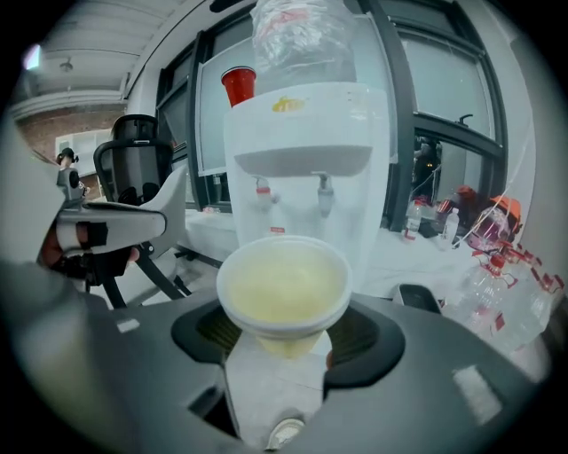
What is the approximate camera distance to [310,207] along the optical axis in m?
0.255

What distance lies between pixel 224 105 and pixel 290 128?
116.3 centimetres

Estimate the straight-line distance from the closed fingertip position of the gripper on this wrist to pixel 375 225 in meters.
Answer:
0.190

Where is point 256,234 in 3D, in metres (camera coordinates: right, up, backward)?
(-0.075, -0.029, -0.315)

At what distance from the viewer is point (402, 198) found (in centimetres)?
60.7

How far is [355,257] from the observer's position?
24.0cm

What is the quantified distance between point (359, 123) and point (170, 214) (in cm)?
51.3

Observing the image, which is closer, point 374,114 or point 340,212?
point 374,114

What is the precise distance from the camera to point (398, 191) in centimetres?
60.7

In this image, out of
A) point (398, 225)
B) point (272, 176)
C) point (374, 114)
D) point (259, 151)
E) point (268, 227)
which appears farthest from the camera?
point (398, 225)

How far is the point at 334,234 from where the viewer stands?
0.840 feet

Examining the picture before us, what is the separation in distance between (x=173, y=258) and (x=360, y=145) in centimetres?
67.0

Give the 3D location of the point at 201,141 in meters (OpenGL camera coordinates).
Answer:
(-0.811, 0.772, -1.031)

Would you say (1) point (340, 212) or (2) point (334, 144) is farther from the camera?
(1) point (340, 212)

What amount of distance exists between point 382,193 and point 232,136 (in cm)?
28.3

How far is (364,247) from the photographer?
22.4cm

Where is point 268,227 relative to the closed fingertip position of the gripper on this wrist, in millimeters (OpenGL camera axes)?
(-36, 42, -198)

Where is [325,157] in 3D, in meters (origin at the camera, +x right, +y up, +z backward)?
(0.061, 0.105, -0.200)

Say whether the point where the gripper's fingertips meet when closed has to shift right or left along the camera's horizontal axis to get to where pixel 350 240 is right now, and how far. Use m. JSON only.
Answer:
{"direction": "right", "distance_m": 0.127}

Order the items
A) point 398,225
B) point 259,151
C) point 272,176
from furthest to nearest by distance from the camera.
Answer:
point 398,225
point 272,176
point 259,151

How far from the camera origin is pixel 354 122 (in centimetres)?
15.4

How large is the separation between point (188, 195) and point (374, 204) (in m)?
2.010

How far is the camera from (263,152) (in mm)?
216

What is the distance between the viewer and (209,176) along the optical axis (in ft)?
3.913

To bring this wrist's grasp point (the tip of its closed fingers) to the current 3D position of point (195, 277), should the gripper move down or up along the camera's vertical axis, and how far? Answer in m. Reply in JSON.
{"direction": "down", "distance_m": 0.390}

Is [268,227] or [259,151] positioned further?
[268,227]

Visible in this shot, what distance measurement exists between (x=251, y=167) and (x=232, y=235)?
672 millimetres
